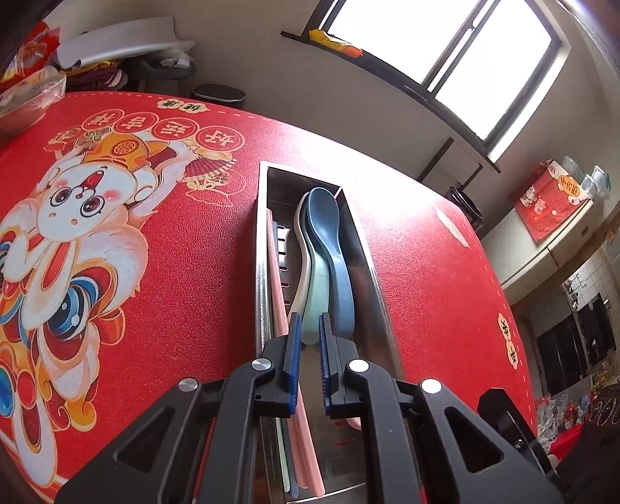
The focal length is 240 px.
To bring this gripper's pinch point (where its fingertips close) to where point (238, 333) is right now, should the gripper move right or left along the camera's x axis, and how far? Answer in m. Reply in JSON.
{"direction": "left", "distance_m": 0.048}

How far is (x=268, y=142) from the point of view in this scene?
333 mm

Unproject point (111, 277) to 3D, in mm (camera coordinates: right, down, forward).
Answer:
(-144, 14, 131)

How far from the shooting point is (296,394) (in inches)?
2.79

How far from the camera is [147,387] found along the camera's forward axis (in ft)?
0.343

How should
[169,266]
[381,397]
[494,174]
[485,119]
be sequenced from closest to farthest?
[381,397], [169,266], [485,119], [494,174]

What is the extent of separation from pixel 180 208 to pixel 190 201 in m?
0.014

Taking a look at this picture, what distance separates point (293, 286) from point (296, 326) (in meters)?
0.086

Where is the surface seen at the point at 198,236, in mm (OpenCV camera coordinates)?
(-92, -18, 185)

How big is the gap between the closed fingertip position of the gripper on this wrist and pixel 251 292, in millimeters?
64

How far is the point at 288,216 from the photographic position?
0.798 feet

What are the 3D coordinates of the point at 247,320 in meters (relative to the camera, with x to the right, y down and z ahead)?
(-0.043, 0.044, 0.162)

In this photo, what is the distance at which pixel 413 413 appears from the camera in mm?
61

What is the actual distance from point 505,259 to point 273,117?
68.04 inches

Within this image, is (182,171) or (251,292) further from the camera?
(182,171)

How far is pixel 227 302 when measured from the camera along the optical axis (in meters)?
0.164

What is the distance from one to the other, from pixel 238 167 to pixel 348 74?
970 mm

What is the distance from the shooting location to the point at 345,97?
0.935 m

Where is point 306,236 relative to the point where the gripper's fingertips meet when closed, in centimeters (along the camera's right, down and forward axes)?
(-0.1, -5.4, 7.7)

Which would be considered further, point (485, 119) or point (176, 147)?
point (485, 119)

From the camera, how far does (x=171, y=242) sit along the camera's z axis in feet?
0.560

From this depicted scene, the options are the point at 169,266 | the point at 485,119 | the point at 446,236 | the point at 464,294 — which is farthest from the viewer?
the point at 485,119

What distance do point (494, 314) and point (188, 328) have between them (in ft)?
1.489

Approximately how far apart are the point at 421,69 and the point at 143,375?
1.518 meters

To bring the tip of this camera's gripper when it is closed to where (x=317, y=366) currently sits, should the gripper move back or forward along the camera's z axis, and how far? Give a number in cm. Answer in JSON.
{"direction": "forward", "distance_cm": 3.0}

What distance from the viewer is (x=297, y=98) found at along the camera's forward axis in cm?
93.5
